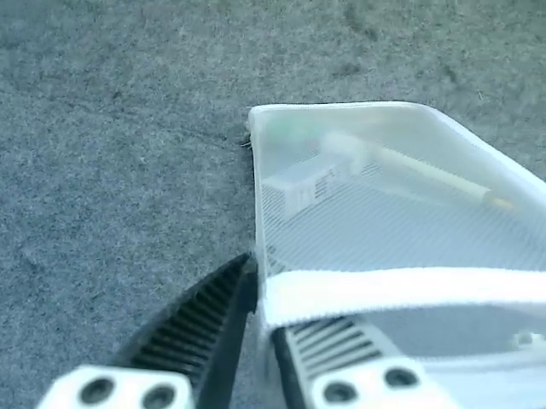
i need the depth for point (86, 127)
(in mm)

287

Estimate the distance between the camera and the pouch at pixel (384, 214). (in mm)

246

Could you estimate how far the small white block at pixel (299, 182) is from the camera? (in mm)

242

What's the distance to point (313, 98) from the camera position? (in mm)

278

